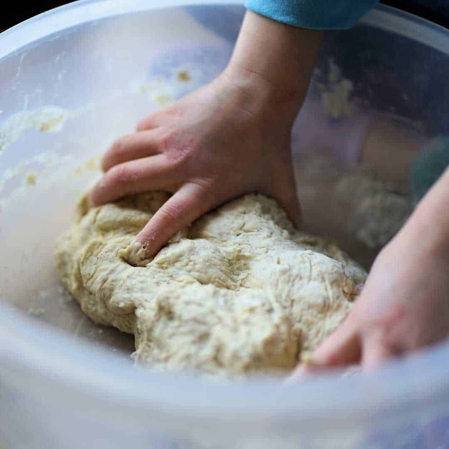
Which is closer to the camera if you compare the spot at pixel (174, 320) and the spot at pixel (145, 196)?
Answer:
The spot at pixel (174, 320).
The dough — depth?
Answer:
Roughly 58 centimeters.
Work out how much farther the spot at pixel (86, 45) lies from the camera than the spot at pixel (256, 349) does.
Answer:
Roughly 18 centimeters.
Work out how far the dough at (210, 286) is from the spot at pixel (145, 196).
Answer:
Roughly 12 centimeters.
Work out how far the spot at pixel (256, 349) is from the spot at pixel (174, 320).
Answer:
Roughly 6 centimeters.
